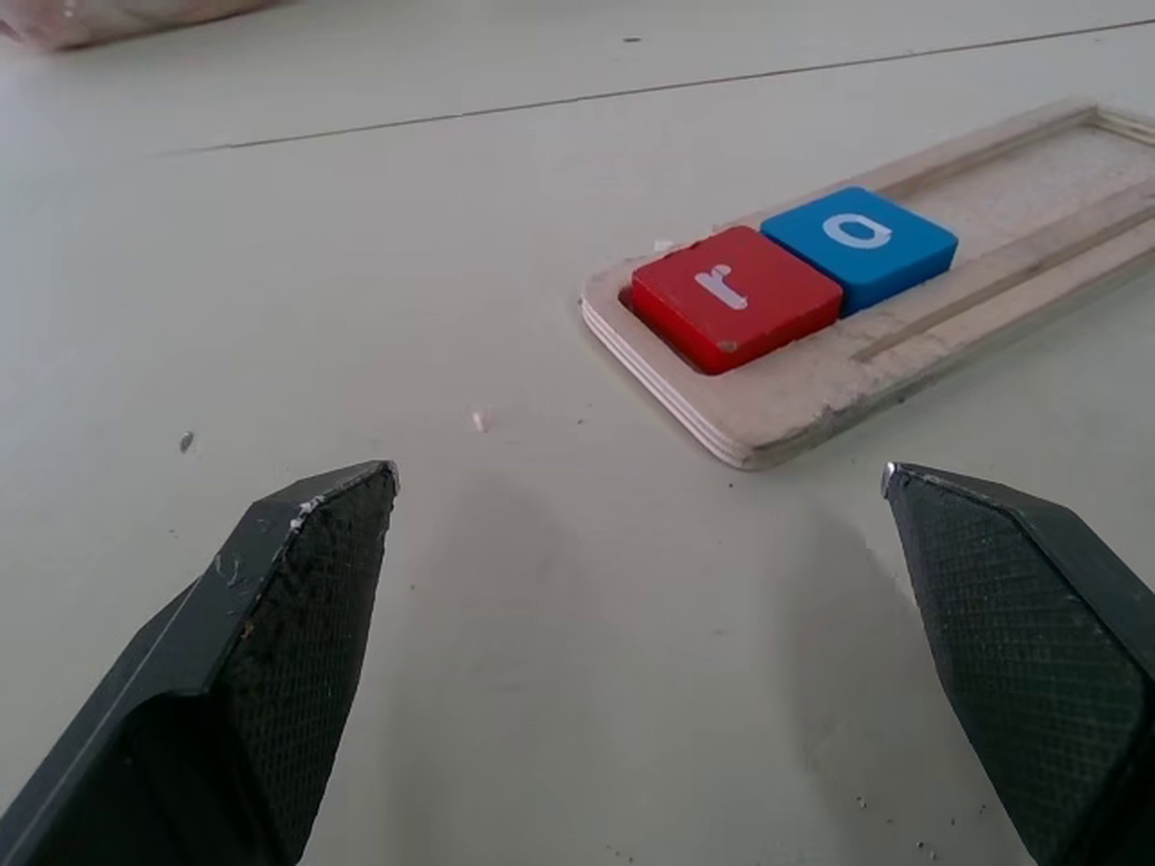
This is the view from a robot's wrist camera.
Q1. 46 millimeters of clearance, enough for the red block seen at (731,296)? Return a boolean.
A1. true

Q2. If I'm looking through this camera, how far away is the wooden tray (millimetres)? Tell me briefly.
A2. The wooden tray is at a depth of 167 millimeters.

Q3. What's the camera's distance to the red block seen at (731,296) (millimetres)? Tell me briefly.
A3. In this image, the depth of the red block seen at (731,296) is roughly 136 millimeters.

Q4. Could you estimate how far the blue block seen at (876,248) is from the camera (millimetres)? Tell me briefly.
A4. From the viewpoint of this photo, the blue block seen at (876,248) is 145 millimeters away.

